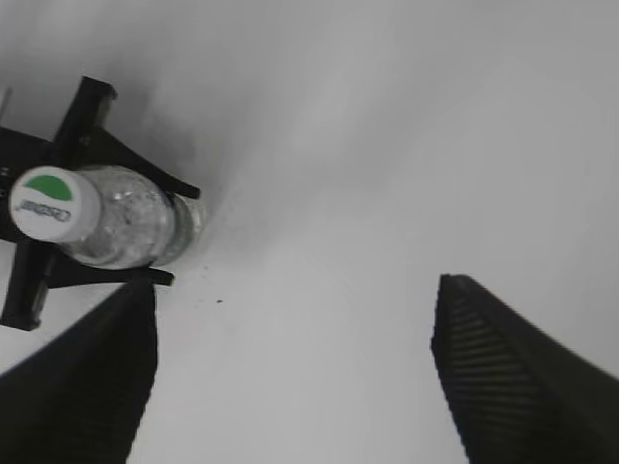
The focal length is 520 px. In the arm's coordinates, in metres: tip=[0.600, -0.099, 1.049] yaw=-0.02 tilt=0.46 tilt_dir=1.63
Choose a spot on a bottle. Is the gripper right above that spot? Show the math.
Bottle: at (137, 220)
Spot straight below the gripper: (305, 252)
Error right in the image ~ -0.086 m
Error up in the image ~ 0.023 m
Image right, in the arm's axes = (cos(yaw), sin(yaw)) = (cos(-0.02), sin(-0.02)) = (1.000, -0.020)
Image up, in the arm's axes = (-sin(yaw), cos(yaw)) = (0.020, 1.000)
Move = error right * image right + error up * image up = -0.086 * (1.000, -0.020) + 0.023 * (0.020, 1.000) = (-0.086, 0.025) m
Goal = tip + move = (0.600, -0.099) + (-0.086, 0.025) = (0.514, -0.074) m
Distance to move = sqrt((-0.086)**2 + 0.025**2) = 0.090 m
Lined up (within 0.02 m)? 0.090 >= 0.02, so no
